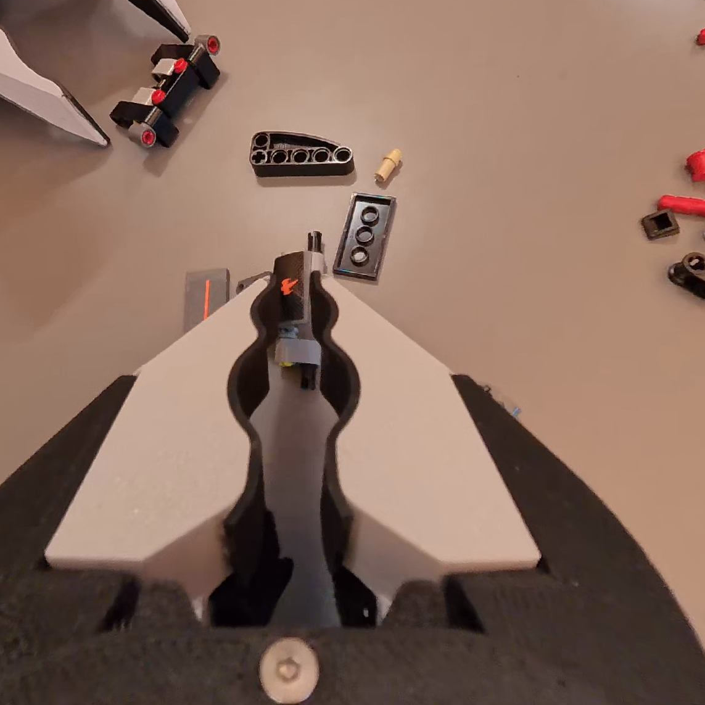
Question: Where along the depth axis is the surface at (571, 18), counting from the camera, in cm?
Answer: 19 centimeters

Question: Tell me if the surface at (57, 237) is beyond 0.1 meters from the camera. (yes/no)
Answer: yes

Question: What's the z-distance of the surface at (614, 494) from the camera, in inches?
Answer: 6 inches

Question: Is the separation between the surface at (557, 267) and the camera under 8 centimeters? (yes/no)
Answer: no

